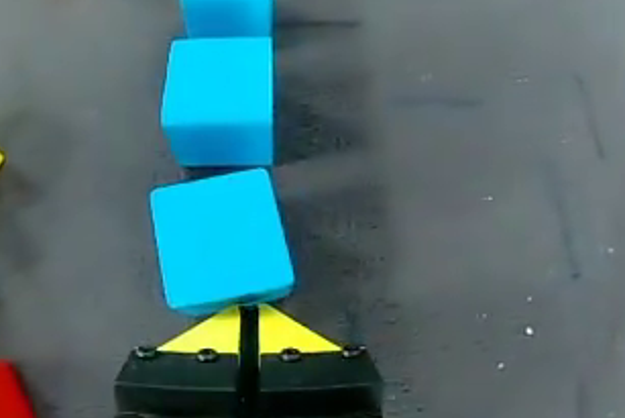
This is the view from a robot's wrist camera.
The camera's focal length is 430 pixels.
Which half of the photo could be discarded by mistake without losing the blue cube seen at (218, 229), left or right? Right
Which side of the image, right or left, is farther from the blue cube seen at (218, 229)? Right
